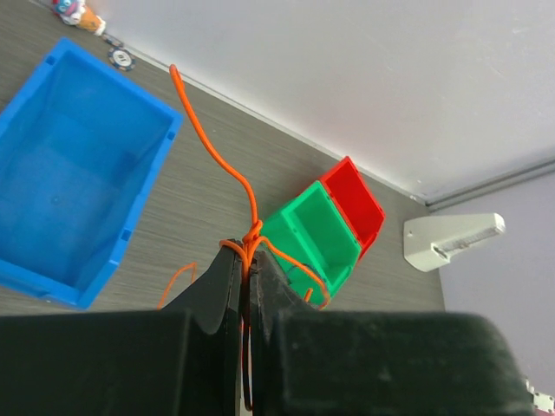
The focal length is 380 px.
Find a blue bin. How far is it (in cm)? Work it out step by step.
Position in the image: (38, 205)
Edge pixels: (3, 284), (102, 63)
Size in pixels = sqrt((102 - 3)^2 + (284 - 63)^2) = 242 px
Physical size: about 25.0 cm
Distance from the camera = focal length * physical size / size in pixels = 380 * 25.0 / 242 = 39.3 cm
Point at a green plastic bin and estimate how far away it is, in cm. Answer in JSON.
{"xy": [306, 220], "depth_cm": 67.5}
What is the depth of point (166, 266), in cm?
50.1
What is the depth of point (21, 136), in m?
0.413
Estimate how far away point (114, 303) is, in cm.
44.5
